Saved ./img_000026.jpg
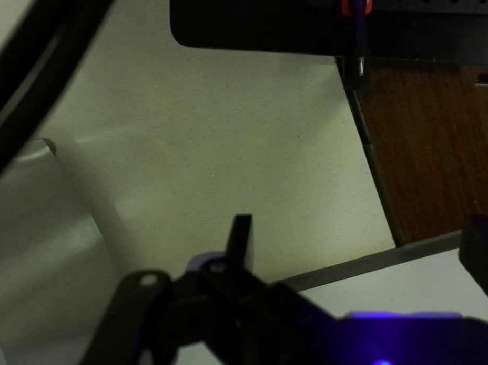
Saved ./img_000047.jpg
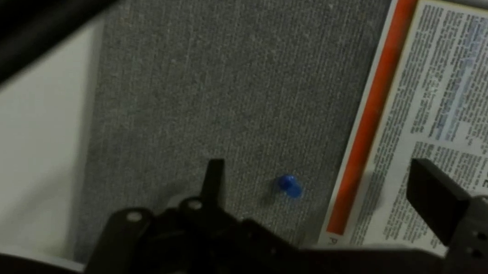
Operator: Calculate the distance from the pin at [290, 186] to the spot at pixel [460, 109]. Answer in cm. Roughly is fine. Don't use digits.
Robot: Nine centimetres.
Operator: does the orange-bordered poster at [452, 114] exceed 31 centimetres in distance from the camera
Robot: No.
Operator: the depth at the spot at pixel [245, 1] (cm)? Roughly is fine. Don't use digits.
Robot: Seventeen centimetres.
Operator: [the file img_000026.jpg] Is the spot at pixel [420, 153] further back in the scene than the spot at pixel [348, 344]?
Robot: Yes.
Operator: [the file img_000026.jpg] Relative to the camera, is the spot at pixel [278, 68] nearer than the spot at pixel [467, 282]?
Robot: No.
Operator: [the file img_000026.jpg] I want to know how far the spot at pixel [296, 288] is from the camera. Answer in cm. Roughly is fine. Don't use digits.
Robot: One hundred forty-one centimetres.
